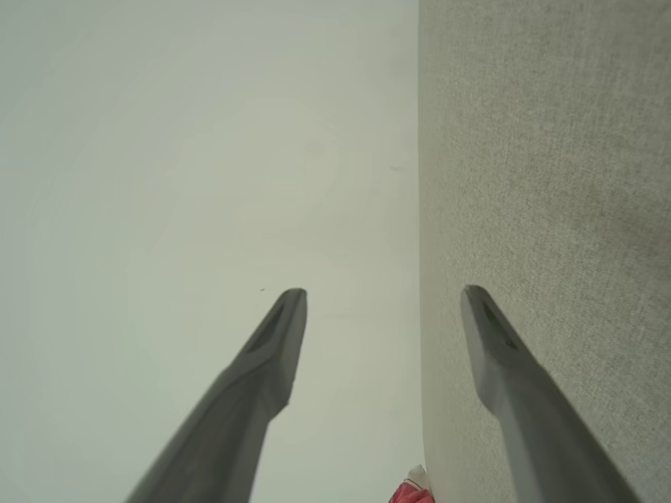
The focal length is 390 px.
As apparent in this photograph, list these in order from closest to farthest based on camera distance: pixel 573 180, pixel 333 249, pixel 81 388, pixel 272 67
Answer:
pixel 573 180 < pixel 272 67 < pixel 333 249 < pixel 81 388

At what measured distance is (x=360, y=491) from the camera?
1.068 metres

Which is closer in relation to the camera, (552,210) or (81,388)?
(552,210)

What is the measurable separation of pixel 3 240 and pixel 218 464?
769 millimetres

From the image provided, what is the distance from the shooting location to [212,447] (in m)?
0.068

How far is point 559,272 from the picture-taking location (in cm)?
16.4

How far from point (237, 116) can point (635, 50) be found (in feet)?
1.770

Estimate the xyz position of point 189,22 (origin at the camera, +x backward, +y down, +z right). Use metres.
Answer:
(-0.534, -0.283, -0.178)

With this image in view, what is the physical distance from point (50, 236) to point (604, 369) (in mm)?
760

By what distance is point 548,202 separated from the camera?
168mm

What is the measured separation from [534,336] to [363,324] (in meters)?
0.587

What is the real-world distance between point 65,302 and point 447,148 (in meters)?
0.711

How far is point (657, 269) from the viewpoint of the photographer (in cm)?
11.0

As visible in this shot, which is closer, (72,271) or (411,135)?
(411,135)

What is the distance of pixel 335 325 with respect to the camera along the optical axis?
76.9 cm

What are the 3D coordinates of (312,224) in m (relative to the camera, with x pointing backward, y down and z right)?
(-0.663, -0.044, -0.035)

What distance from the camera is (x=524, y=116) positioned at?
0.183 m

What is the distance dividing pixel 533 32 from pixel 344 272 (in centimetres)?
56.2

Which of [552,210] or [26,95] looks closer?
[552,210]

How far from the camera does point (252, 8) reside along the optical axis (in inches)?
20.67

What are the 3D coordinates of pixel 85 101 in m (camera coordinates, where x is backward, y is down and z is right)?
(-0.575, -0.196, -0.326)

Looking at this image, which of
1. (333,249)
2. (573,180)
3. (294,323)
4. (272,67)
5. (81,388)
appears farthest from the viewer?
(81,388)

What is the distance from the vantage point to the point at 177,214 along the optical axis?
2.151 feet
